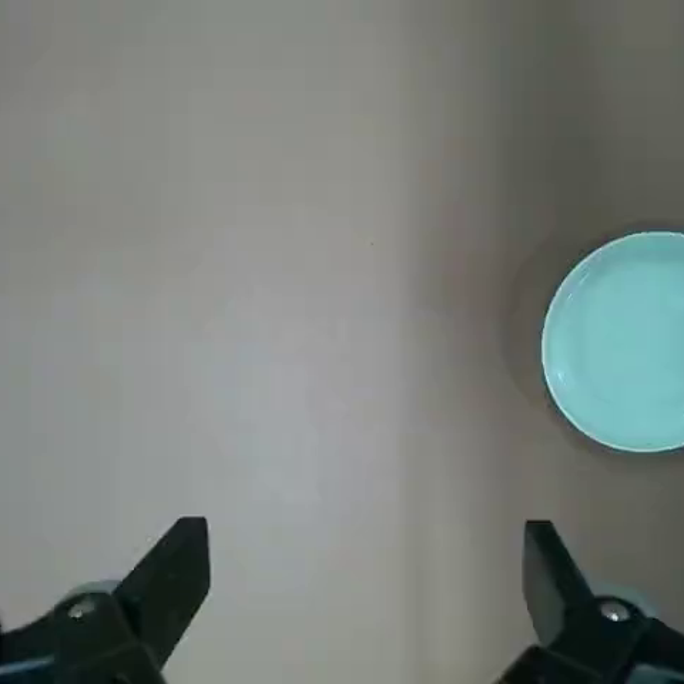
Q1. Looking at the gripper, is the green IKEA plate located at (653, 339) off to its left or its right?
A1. Right.

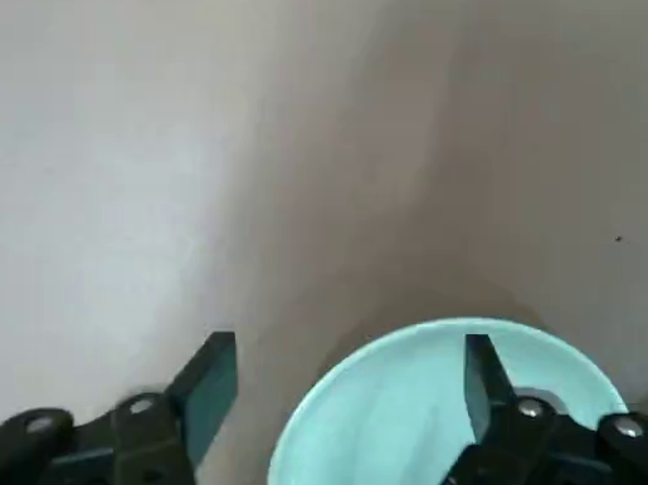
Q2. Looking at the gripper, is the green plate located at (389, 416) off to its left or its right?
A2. Right.

